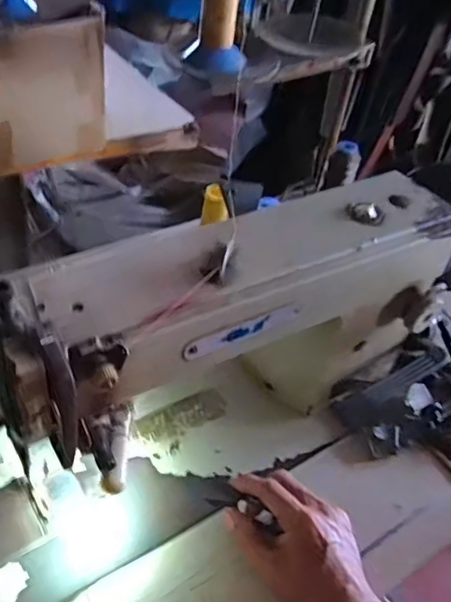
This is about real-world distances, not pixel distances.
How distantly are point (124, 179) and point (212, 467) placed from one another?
1.31m

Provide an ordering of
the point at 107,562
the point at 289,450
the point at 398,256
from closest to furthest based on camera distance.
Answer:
the point at 107,562 → the point at 398,256 → the point at 289,450

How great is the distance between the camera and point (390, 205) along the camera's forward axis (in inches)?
19.04

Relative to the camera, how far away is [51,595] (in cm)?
40.2

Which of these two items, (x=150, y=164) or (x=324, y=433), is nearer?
(x=324, y=433)

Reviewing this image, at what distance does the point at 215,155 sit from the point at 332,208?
1271mm

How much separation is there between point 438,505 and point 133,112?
1115mm

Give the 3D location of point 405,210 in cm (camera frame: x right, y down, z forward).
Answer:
(15.8, -8.0, 48.4)

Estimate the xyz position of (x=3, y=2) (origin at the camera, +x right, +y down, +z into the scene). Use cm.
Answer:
(-32.7, -43.8, 77.0)

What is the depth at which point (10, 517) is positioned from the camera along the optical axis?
0.44 meters

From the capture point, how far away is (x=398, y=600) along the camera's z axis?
120.0 centimetres

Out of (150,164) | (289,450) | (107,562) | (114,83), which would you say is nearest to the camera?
(107,562)

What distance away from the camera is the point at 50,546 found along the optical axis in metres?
0.43

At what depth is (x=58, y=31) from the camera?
0.72 metres

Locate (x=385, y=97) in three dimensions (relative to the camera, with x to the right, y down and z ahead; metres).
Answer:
(0.260, -0.332, 0.895)

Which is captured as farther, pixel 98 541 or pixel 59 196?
pixel 59 196

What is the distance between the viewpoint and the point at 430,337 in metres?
0.60

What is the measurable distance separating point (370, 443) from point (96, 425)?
0.31 metres

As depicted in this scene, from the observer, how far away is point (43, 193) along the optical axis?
5.607 feet

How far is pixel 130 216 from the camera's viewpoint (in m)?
1.54

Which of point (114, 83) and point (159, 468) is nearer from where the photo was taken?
point (159, 468)

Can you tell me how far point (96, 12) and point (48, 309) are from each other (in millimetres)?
630

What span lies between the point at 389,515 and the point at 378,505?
0.01m
